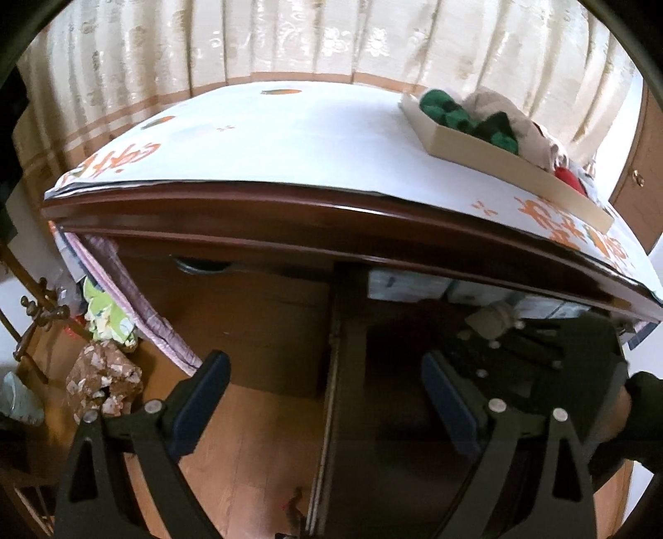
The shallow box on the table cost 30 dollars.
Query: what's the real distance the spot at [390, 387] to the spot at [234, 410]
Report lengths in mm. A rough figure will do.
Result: 675 millimetres
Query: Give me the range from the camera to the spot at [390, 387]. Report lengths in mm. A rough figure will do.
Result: 209 millimetres
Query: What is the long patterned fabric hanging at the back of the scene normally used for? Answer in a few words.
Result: Covering a window
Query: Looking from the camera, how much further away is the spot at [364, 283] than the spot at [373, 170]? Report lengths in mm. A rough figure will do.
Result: 50 millimetres
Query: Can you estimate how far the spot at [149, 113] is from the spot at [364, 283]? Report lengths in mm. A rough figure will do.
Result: 800 millimetres
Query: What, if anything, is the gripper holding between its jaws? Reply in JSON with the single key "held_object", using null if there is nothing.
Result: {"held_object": null}
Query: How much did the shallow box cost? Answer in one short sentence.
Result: The shallow box cost 30 dollars.
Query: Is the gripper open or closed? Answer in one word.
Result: Open
